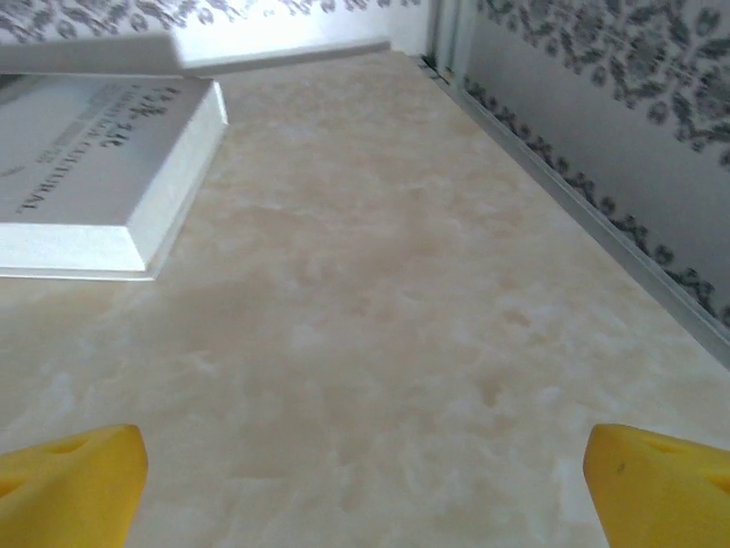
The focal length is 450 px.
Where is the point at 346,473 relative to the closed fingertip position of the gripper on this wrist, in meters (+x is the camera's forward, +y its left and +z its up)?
(0.087, 0.008, -0.043)

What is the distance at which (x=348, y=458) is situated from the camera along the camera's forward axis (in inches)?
7.25

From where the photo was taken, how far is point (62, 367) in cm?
21.1

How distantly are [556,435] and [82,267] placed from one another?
0.253 m

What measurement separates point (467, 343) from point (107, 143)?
239mm

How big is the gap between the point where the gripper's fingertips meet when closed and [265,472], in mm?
105

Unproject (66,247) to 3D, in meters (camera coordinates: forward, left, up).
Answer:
(0.230, 0.154, 0.016)

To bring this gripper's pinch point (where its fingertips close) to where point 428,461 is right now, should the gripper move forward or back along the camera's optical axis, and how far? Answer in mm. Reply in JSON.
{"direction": "forward", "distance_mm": 90}

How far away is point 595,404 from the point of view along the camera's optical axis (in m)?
0.201

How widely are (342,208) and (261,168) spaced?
0.074m

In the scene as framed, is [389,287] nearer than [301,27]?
Yes

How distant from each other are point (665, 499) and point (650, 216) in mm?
305

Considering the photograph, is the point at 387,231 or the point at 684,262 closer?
the point at 387,231

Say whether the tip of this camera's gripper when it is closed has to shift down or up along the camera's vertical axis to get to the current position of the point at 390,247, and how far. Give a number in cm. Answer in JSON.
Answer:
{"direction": "up", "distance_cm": 5.4}

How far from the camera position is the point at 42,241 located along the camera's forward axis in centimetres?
22.7

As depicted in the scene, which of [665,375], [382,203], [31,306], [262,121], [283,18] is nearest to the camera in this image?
[665,375]

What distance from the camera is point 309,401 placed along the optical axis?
7.93 inches

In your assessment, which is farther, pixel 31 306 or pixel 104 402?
pixel 31 306

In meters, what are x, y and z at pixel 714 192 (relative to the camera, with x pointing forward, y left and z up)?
(0.271, -0.213, 0.053)

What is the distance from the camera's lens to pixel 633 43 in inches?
11.83

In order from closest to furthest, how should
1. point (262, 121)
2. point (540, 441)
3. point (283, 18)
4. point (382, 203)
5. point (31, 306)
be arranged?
1. point (540, 441)
2. point (31, 306)
3. point (382, 203)
4. point (262, 121)
5. point (283, 18)

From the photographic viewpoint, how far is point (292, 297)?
0.795 ft

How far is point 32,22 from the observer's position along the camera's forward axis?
0.380 metres

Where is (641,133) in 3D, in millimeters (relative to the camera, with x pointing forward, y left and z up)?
(310, -193, 102)

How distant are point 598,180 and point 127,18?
433mm

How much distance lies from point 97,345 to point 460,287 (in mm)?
189

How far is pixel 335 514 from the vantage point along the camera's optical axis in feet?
0.557
